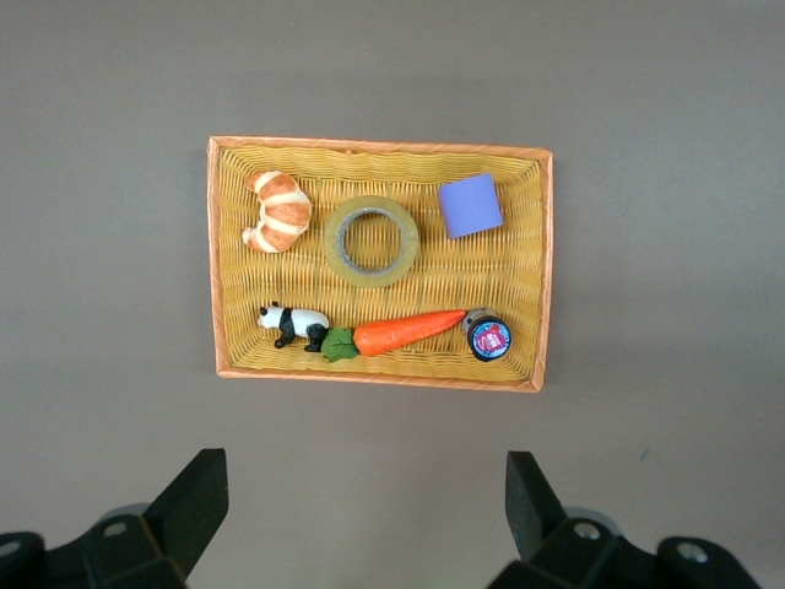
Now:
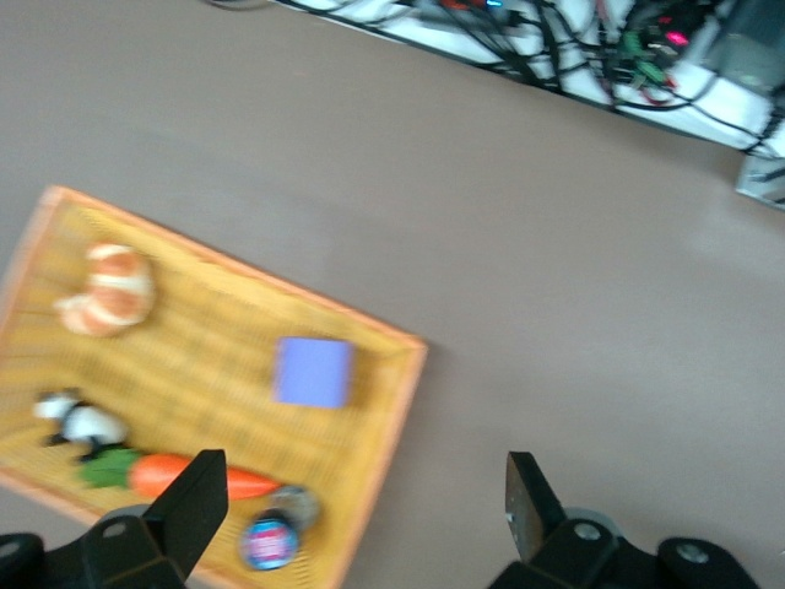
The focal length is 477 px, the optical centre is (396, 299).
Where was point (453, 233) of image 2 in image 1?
[531, 64]
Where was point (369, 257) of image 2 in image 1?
[470, 109]
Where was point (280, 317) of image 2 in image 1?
[417, 183]
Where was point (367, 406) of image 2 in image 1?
[515, 226]
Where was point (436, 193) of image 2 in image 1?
[505, 35]
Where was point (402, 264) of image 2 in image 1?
[498, 105]
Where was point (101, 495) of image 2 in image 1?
[339, 364]
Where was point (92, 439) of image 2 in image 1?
[310, 331]
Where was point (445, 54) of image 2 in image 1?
out of view
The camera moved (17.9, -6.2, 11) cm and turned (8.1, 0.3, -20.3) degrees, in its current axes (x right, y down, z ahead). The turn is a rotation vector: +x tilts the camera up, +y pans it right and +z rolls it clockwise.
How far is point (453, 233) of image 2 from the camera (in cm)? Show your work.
Same point in image 1: (531, 64)
Lens distortion: small
With the camera's turn undone = (531, 64) rotated by (-8.1, -0.3, 20.3) degrees = (580, 198)
Shift in x = 580 - 453 = 127 px
Pixels from centre = 580 - 396 = 184 px
Depth = (focal length × move right - pixels from centre × move ahead) / shift = (477 × 17.9 - 184 × 11) / 127 = (8538.3 - 2024) / 127 = 6514.3 / 127 = 51.3 cm
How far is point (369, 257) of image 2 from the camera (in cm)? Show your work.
Same point in image 1: (470, 109)
Lens distortion: small
With the camera's turn undone = (470, 109) rotated by (-8.1, -0.3, 20.3) degrees = (512, 217)
Shift in x = 512 - 369 = 143 px
Pixels from centre = 512 - 396 = 116 px
Depth = (focal length × move right - pixels from centre × move ahead) / shift = (477 × 17.9 - 116 × 11) / 143 = (8538.3 - 1276) / 143 = 7262.3 / 143 = 50.8 cm
